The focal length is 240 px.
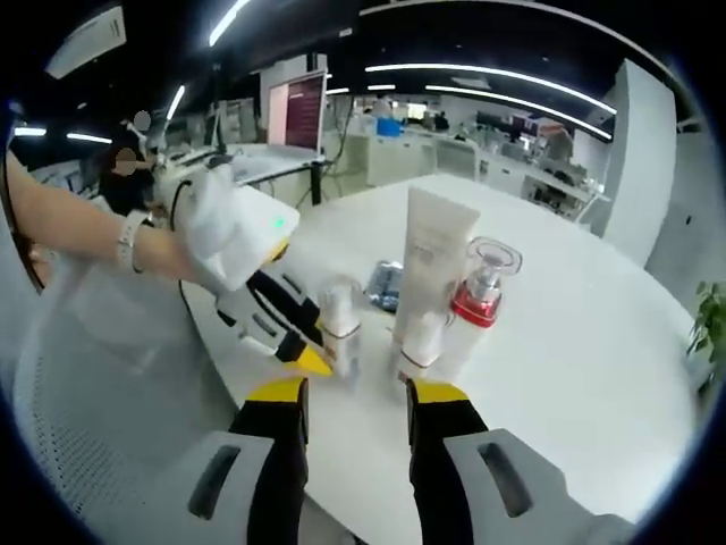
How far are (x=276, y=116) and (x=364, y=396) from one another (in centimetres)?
80.3

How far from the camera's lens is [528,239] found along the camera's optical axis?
53.3 cm

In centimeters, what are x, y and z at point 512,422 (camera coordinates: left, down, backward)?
(-16.6, 16.2, -18.4)

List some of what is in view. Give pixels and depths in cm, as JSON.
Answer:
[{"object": "tall white tube", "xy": [431, 267], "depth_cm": 17.8}]

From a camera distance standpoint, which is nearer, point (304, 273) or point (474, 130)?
point (304, 273)

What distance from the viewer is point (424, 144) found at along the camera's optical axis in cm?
220.7

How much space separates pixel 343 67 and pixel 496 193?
501.3cm

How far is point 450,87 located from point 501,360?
5680 mm

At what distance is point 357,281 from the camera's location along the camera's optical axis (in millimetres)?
374

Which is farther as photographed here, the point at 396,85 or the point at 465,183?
the point at 396,85

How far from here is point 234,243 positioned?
0.13 m

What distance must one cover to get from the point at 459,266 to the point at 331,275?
25.4 centimetres

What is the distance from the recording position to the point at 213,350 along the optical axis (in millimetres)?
258

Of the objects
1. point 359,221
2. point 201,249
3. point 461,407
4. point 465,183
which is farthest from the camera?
point 465,183

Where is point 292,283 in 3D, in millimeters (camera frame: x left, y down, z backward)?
(65, 9, -229)

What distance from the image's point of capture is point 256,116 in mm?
3853

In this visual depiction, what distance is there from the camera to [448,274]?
0.560 feet

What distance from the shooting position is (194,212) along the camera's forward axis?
0.356 feet
